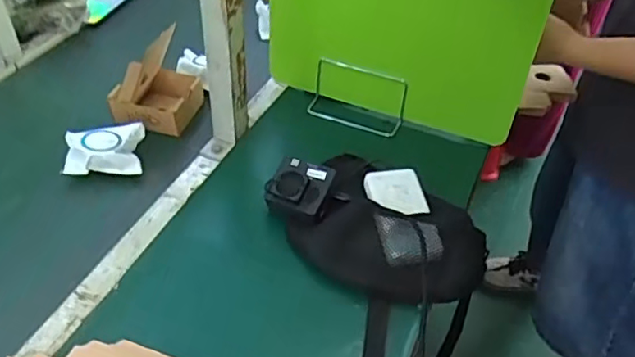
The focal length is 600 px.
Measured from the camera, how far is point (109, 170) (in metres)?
0.851

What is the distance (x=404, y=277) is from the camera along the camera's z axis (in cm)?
71.6

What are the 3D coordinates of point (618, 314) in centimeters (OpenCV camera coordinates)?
(53.1, 24.0, 105.0)

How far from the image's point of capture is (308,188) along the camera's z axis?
2.547 ft

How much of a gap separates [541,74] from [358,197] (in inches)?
17.78

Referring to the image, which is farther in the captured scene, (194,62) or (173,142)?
(194,62)

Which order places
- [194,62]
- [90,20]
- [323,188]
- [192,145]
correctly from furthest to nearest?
[90,20] → [194,62] → [192,145] → [323,188]

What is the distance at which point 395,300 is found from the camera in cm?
69.8

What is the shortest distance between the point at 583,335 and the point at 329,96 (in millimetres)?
662

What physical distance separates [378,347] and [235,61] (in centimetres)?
43.2

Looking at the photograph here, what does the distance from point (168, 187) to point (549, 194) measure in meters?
0.888

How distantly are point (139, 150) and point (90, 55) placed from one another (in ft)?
1.260

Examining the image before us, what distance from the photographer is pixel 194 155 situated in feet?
2.919

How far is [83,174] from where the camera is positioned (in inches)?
33.74

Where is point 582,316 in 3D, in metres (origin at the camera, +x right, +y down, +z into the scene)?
(0.488, 0.255, 1.097)

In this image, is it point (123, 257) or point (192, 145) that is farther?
point (192, 145)

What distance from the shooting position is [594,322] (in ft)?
3.595

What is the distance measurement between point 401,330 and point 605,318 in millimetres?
590

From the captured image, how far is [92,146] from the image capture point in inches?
33.52

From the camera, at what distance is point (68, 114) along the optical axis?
37.58 inches

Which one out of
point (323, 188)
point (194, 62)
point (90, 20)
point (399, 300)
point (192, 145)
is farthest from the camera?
point (90, 20)

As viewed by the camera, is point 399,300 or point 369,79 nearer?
point 399,300

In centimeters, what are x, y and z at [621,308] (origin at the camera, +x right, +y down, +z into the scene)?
(53.1, 22.7, 103.9)
